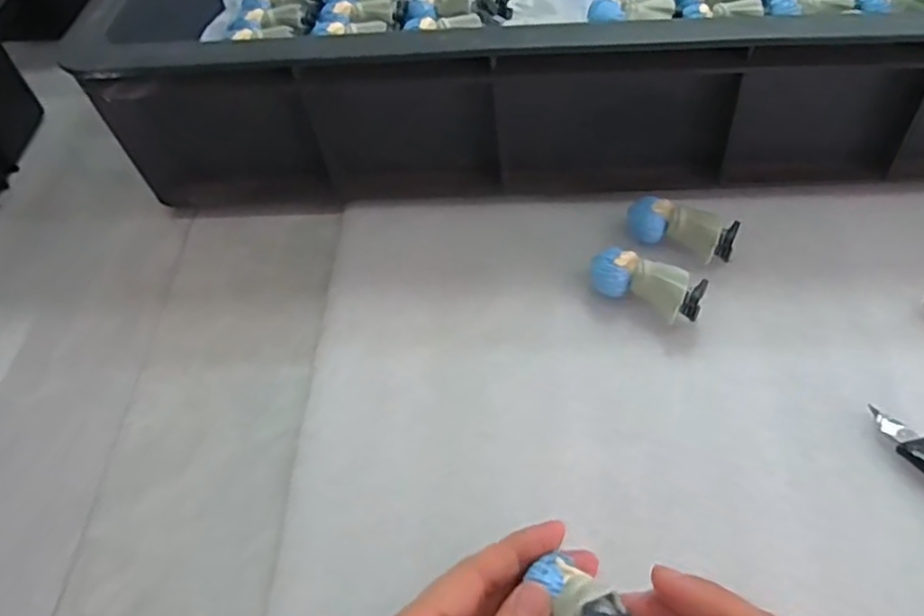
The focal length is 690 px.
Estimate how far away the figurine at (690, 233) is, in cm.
40.1
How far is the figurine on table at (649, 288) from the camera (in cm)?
37.7
